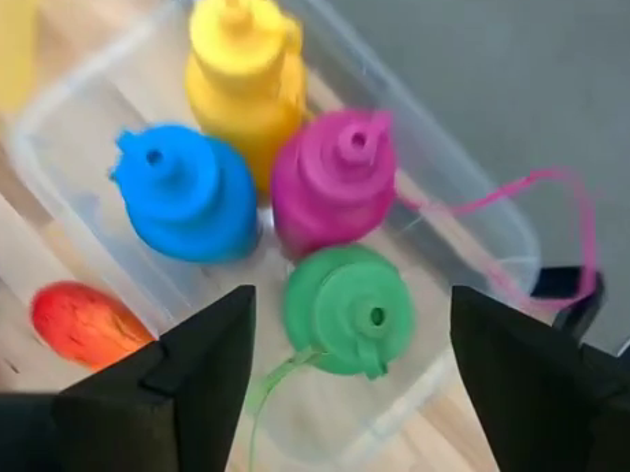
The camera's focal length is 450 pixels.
Relative to the gripper's fingertips, which is farther away, the green bottle at x=348, y=309 or the blue bottle at x=181, y=175?
blue bottle
If the robot picked up the yellow bottle at x=245, y=67, would it need to carry it left or right to reach the green bottle at x=348, y=309?
right
Tell me whether the yellow bottle at x=245, y=67 needs to go down or up in the image to reach the blue bottle at x=181, y=175.
down
After a forward step of 20 centimeters, would the gripper's fingertips sit beyond the yellow bottle at x=245, y=67?
yes
